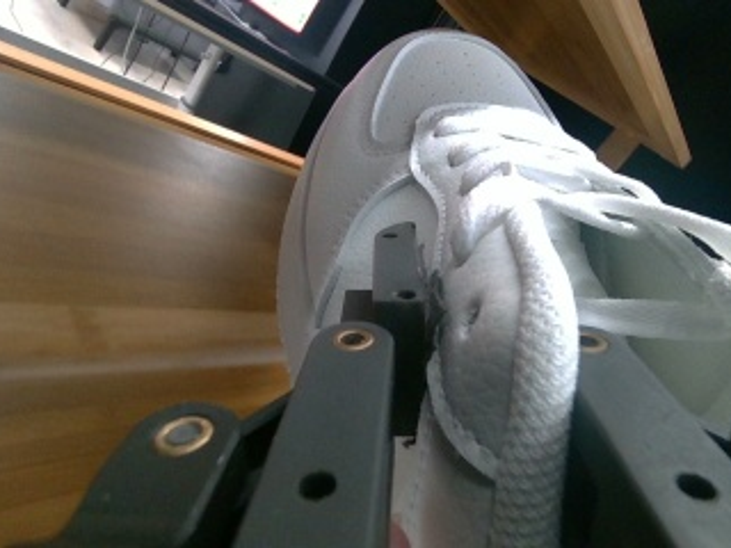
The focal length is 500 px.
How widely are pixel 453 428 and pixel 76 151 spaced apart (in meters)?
0.310

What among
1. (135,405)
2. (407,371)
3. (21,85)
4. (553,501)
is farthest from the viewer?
(135,405)

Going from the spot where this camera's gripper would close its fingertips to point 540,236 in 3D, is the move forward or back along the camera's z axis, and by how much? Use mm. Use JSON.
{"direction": "back", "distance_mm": 23}

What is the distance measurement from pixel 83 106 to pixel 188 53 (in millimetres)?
2356

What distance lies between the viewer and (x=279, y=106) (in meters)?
1.646

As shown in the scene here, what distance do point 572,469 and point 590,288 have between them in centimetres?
5.0

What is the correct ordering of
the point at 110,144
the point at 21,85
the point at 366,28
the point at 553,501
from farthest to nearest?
the point at 366,28
the point at 110,144
the point at 21,85
the point at 553,501

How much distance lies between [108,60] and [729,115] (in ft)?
7.508

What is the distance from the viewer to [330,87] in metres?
1.492

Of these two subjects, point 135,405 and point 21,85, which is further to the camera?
point 135,405

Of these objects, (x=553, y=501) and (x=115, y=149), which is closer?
(x=553, y=501)

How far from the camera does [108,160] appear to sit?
12.75 inches

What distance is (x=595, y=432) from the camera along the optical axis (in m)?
0.059

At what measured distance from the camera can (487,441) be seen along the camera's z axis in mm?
74

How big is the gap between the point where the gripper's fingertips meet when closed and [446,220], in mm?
15

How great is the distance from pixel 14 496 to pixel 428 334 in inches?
11.86

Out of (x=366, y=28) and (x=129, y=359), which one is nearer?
(x=129, y=359)

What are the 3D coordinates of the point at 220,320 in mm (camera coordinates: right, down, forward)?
(-136, 45, 484)

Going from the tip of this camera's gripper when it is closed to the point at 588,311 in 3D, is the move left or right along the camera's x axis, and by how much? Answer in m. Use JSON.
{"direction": "right", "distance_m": 0.025}

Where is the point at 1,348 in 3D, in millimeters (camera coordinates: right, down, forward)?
(-243, 50, 352)

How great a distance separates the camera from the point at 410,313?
85mm

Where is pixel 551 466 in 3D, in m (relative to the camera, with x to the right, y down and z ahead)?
(0.025, 0.026, 0.065)

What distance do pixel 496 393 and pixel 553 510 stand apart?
0.057 ft

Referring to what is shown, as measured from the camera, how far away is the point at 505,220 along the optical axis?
0.313ft

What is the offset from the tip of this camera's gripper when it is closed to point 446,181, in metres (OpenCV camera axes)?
(0.001, -0.026, 0.015)

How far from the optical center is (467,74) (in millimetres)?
172

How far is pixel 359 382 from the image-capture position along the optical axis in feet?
0.220
